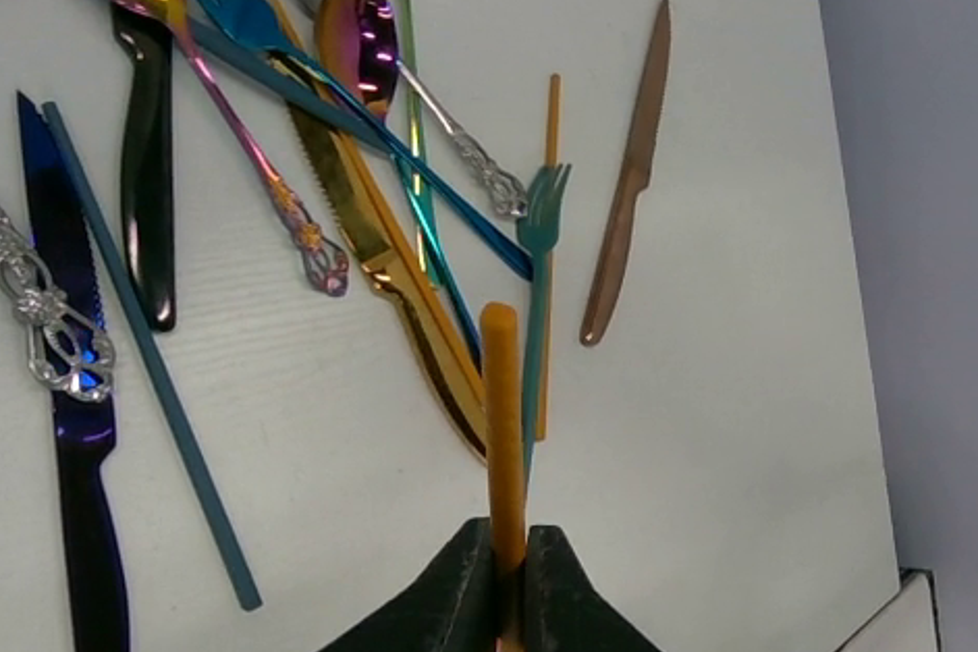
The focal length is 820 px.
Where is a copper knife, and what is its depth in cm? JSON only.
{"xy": [638, 163], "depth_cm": 44.8}
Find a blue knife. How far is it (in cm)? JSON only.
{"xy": [84, 424], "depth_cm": 26.7}
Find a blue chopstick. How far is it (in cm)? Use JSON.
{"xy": [231, 553], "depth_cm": 30.1}
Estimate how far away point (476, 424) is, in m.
0.38
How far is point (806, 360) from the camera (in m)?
0.57
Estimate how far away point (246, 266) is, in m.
0.31
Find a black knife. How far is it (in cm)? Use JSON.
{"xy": [144, 38], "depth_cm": 27.6}
